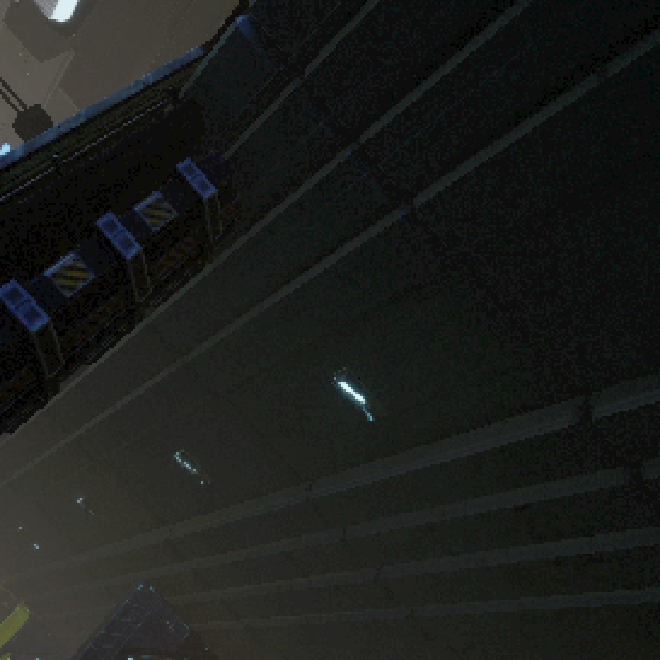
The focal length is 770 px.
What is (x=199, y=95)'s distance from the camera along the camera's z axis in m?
9.21

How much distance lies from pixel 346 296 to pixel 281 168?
1.89 metres

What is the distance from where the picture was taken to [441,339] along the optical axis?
9898mm

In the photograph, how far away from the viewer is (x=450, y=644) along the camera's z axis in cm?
1404

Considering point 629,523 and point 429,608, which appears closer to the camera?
point 629,523

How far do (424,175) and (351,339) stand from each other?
3.26 m

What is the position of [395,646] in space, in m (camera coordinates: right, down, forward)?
(1.25, 6.06, 15.75)

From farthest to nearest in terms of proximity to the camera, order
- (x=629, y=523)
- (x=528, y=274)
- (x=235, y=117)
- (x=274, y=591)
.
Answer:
(x=274, y=591), (x=629, y=523), (x=235, y=117), (x=528, y=274)

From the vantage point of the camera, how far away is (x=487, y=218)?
812 cm

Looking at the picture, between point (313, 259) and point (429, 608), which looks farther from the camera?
point (429, 608)

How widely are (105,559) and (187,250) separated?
14993 millimetres

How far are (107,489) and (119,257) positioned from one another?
12.2 meters

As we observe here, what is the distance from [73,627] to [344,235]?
77.2 feet

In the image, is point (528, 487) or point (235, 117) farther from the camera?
point (528, 487)

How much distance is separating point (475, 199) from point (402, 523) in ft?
20.9

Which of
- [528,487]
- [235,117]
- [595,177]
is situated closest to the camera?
[595,177]

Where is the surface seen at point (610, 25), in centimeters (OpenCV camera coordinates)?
(233, -255, 627)

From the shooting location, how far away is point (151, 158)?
8.80 metres

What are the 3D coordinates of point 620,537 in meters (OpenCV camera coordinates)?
(3.67, 2.58, 10.22)

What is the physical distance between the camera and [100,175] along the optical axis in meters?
8.23

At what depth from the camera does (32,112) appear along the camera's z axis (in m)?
16.3

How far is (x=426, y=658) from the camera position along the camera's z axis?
1534 centimetres

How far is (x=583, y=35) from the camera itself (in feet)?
21.1
